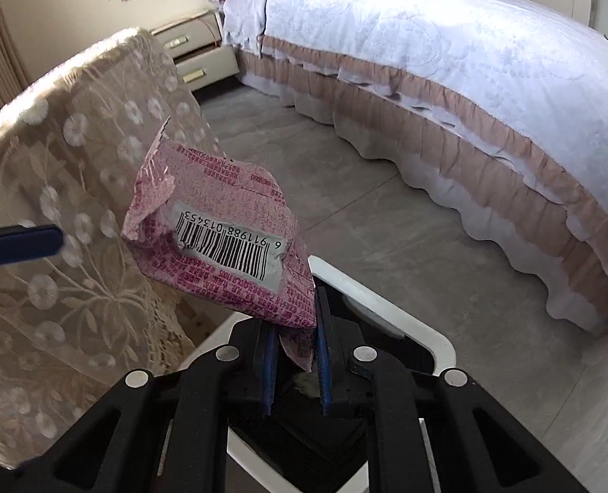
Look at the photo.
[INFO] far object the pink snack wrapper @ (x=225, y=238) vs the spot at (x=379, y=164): the spot at (x=379, y=164)
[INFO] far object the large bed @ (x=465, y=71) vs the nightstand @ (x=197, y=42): the nightstand
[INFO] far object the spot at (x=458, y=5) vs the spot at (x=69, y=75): the spot at (x=458, y=5)
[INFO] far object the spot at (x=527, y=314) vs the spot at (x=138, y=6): the spot at (x=138, y=6)
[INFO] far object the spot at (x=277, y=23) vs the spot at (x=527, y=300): the spot at (x=277, y=23)
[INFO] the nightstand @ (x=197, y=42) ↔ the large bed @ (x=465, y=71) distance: 1212 millimeters
